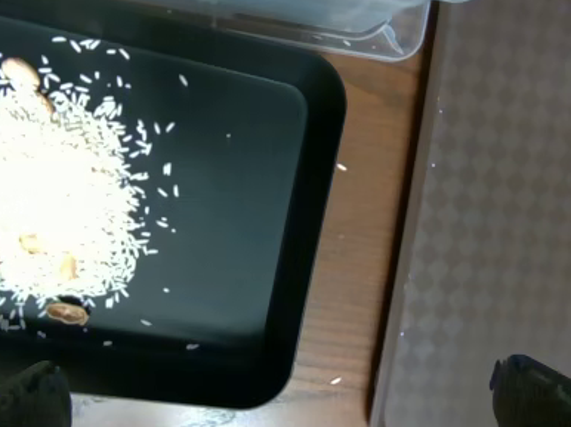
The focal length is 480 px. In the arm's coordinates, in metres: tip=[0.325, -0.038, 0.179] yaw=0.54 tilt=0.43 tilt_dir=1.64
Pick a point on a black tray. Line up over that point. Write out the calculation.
Black tray: at (246, 148)
Where the gripper would land: (208, 249)
Offset right in the picture ≈ 0.021 m
Offset up in the picture ≈ 0.058 m
Picture right, in the arm's axes = (cos(yaw), sin(yaw)) = (cos(0.54), sin(0.54)) = (0.858, 0.514)
Picture up, in the arm's axes = (-sin(yaw), cos(yaw)) = (-0.514, 0.858)
Move = offset right * picture right + offset up * picture up = 0.021 * (0.858, 0.514) + 0.058 * (-0.514, 0.858) = (-0.012, 0.061) m
Target = tip + move = (0.325, -0.038) + (-0.012, 0.061) = (0.313, 0.023) m
Distance to move = sqrt((-0.012)^2 + 0.061^2) = 0.062 m
Lined up already (within 0.02 m)? 0.062 >= 0.02, so no
